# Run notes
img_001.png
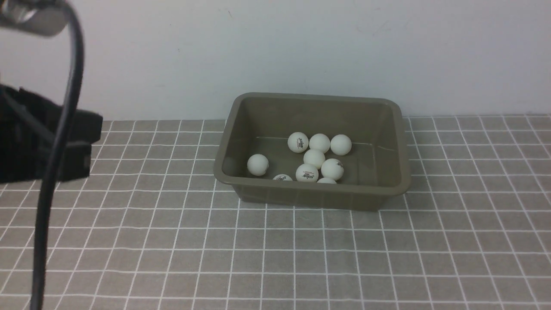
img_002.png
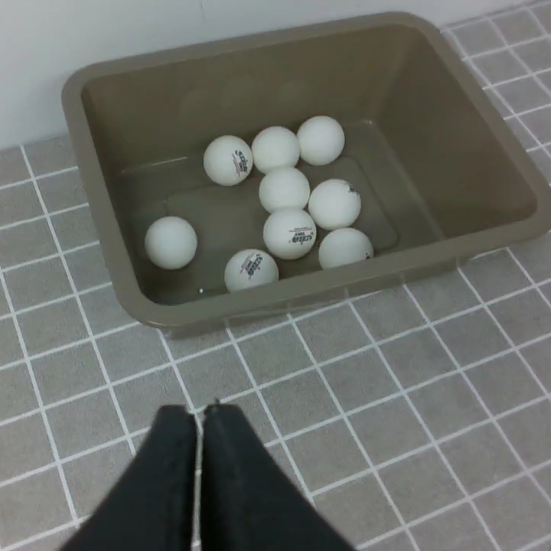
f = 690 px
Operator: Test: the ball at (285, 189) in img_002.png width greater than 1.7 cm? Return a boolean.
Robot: True
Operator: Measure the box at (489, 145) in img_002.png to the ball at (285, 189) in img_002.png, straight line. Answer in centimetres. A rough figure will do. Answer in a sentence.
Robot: As the crow flies, the box at (489, 145) in img_002.png to the ball at (285, 189) in img_002.png is 15 cm.
